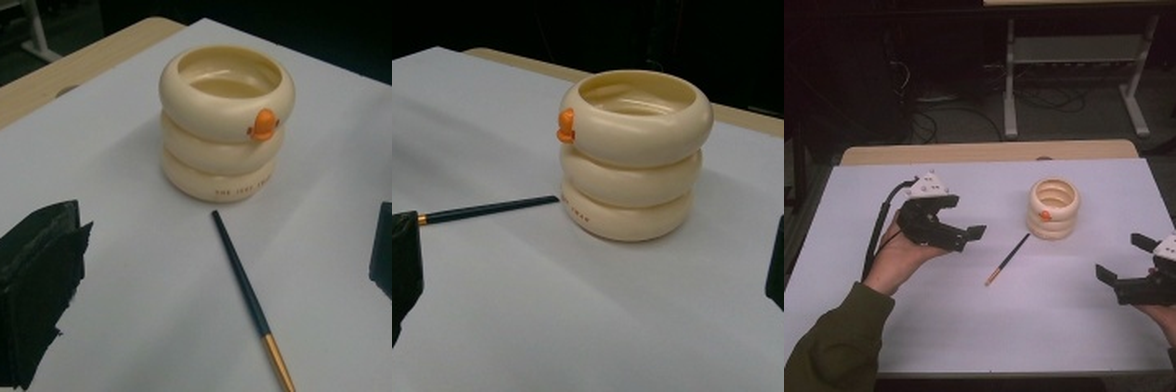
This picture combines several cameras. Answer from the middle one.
camera proximity the holder at 636,152 vs the point at 493,170 ... the holder at 636,152
camera proximity the pencil at 489,209 vs the point at 649,38 ... the pencil at 489,209
camera proximity the point at 610,355 vs the point at 412,75 ... the point at 610,355
camera proximity the point at 698,126 vs the point at 773,201 ... the point at 698,126
the point at 407,156 range from camera ... 35.7 cm
range the holder at 636,152 to the pencil at 489,209 ... 13.7 cm
